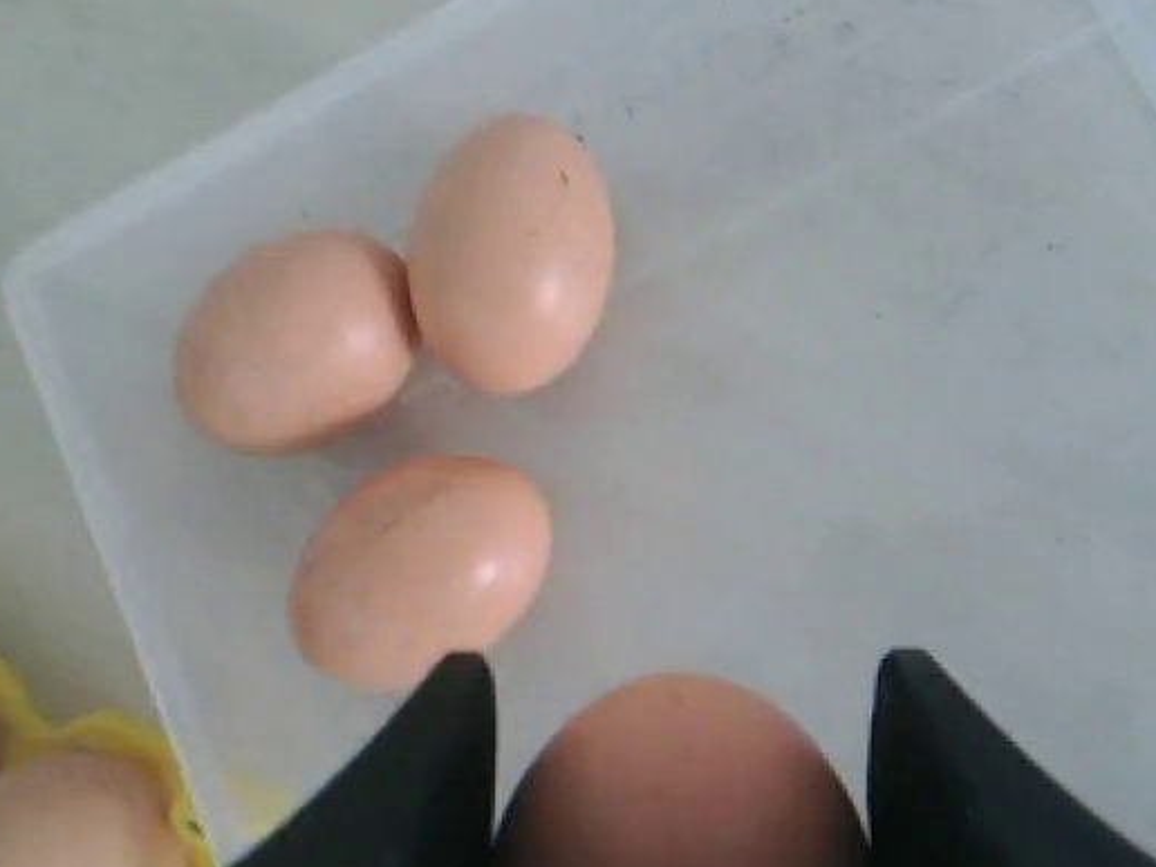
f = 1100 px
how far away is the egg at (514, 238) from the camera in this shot It's roughly 0.216 metres from the lens.
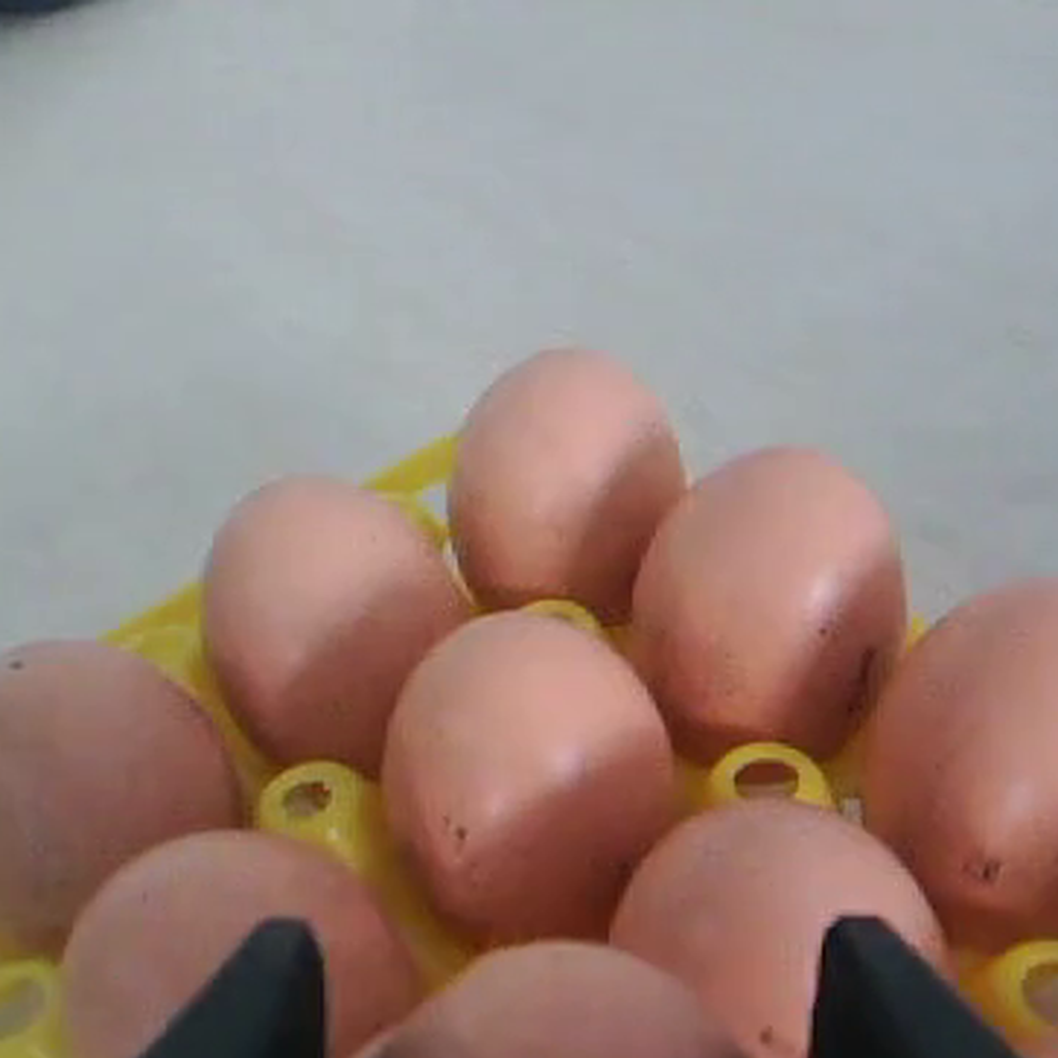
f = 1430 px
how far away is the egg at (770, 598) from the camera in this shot It's roughly 0.211 metres from the lens.
